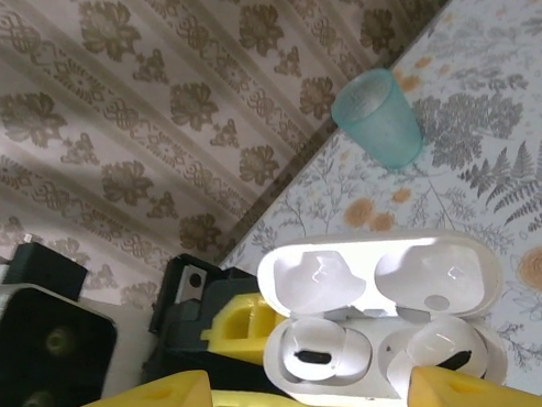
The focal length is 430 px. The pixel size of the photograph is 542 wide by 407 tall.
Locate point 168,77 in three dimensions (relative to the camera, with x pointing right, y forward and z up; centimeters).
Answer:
(-13.4, 58.8, 16.6)

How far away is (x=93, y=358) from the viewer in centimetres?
13.1

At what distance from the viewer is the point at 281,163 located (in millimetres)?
704

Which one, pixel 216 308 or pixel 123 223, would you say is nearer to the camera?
pixel 216 308

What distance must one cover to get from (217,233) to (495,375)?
627mm

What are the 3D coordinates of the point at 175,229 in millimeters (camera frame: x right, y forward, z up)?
(-146, 673, -40)

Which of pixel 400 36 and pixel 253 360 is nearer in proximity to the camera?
pixel 253 360

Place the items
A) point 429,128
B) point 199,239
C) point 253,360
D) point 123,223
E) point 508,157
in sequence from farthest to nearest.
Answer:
point 199,239
point 123,223
point 429,128
point 508,157
point 253,360

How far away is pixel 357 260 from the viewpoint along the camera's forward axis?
4.04 inches

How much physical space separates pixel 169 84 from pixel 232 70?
8.9cm

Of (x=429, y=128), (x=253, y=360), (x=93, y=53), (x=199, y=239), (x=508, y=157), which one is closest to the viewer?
(x=253, y=360)

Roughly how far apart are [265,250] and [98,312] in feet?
1.477

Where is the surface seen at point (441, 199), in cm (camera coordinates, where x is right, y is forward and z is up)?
(17.7, 43.5, 0.4)

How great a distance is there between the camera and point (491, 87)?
47.4 cm

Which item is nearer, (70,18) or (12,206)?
(70,18)

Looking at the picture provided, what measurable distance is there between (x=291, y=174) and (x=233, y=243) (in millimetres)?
151

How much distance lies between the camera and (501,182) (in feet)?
1.309

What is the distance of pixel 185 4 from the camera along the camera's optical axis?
56.4 centimetres

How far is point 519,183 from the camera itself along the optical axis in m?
0.385

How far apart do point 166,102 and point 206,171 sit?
0.114 meters

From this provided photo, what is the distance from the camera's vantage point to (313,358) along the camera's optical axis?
9.9 centimetres

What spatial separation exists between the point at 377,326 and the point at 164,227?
23.18 inches

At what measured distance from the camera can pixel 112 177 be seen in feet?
1.991
